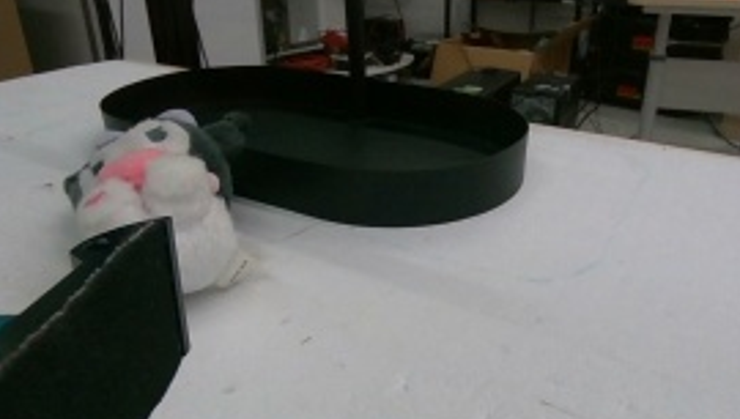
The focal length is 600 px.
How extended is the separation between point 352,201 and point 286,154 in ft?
0.363

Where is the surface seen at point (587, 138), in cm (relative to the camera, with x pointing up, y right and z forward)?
(4.9, 15.0, 40.0)

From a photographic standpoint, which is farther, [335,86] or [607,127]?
[607,127]

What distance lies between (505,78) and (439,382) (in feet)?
5.645

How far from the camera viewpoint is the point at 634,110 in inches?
107.40

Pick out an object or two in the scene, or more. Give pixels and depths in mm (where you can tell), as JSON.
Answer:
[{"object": "tray", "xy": [371, 162]}, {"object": "toy", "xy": [157, 198], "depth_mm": 209}]

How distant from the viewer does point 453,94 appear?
1.322 ft

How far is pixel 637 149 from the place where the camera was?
1.229ft

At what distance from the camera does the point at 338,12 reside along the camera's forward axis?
319.7 cm

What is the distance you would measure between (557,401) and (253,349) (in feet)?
0.337

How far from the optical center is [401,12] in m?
3.443

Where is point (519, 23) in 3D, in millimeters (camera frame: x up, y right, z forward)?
(967, 780, 3061)

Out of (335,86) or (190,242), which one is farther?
(335,86)

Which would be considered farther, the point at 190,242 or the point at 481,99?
the point at 481,99

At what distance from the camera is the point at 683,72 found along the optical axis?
165.8 cm

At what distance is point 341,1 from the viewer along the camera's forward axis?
3.195 meters

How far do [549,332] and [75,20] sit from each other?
2.228 metres

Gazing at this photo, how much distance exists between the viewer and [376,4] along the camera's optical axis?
3.485 meters
